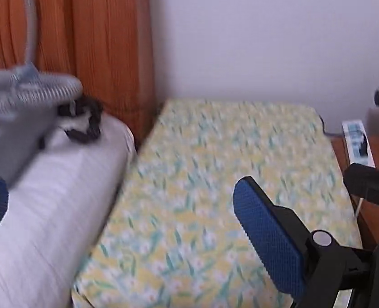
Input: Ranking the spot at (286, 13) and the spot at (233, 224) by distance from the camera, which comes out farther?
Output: The spot at (286, 13).
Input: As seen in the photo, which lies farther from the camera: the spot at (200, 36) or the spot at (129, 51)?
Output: The spot at (200, 36) is further away.
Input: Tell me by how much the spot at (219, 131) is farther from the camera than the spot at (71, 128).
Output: Around 145 millimetres deeper.
